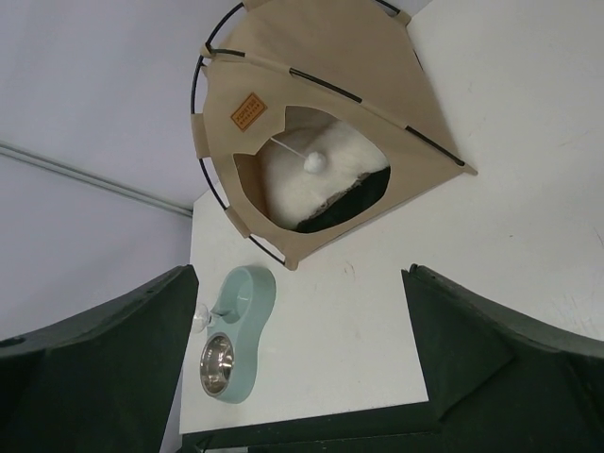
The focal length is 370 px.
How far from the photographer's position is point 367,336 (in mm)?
605

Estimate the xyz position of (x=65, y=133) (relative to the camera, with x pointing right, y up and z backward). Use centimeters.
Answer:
(-61.0, 25.2, -93.7)

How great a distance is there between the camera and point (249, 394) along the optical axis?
30.50 inches

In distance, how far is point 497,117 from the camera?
1.809ft

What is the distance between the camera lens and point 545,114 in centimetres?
50.2

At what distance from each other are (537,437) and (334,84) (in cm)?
49.0

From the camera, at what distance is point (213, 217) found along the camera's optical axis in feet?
3.683

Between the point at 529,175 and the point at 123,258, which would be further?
the point at 123,258

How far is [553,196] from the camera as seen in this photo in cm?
46.5

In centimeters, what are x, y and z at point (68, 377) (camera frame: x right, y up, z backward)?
(-4.4, -2.7, -6.9)

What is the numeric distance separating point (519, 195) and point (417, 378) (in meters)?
0.290

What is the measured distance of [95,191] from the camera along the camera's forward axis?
109.4 cm

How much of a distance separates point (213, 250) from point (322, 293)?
0.468m

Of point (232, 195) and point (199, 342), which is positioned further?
point (199, 342)

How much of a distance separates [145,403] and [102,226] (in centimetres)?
111.1

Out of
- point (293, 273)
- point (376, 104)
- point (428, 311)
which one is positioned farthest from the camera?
point (293, 273)

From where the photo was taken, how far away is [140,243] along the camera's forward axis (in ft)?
3.711
